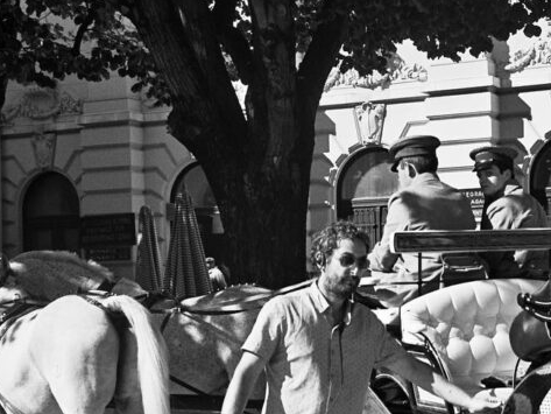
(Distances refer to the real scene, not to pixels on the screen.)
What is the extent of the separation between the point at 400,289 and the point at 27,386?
240cm

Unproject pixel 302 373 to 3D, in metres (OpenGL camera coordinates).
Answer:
(0.10, -0.64, -4.06)

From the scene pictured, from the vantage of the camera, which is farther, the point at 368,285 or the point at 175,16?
the point at 175,16

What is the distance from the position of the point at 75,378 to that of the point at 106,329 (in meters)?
0.34

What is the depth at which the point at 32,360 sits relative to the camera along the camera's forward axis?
6.67 meters

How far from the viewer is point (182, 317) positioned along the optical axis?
283 inches

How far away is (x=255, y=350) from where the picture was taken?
4027mm

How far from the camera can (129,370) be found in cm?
668

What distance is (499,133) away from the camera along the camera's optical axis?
743 inches

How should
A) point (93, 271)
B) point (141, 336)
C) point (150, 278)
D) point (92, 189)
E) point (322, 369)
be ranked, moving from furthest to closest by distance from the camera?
point (92, 189), point (150, 278), point (93, 271), point (141, 336), point (322, 369)

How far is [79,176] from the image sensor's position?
23.5m

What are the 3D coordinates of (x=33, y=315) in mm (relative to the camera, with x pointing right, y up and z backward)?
(-1535, -692, -6847)

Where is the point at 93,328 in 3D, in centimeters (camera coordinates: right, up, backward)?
(-109, -73, -646)

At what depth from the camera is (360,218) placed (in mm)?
20217

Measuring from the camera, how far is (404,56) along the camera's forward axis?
791 inches

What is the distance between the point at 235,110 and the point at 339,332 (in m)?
4.85

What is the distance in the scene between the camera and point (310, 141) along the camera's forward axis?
28.9ft

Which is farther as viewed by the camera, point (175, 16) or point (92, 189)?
point (92, 189)

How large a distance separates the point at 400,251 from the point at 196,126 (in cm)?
400

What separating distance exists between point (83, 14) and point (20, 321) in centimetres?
649

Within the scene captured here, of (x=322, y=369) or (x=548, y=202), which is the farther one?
(x=548, y=202)

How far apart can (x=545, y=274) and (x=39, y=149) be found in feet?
65.5

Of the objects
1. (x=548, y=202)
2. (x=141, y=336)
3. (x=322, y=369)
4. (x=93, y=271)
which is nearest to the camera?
(x=322, y=369)
